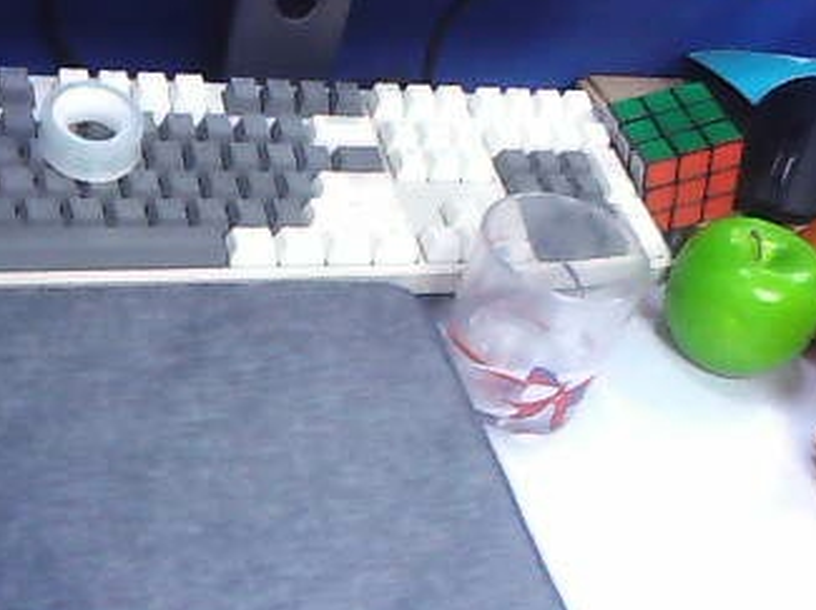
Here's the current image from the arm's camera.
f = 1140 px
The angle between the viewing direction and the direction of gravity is 52 deg.
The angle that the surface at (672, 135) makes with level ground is 18 deg.
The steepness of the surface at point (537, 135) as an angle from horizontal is 11 deg.
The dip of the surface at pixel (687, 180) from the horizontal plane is 82 deg.
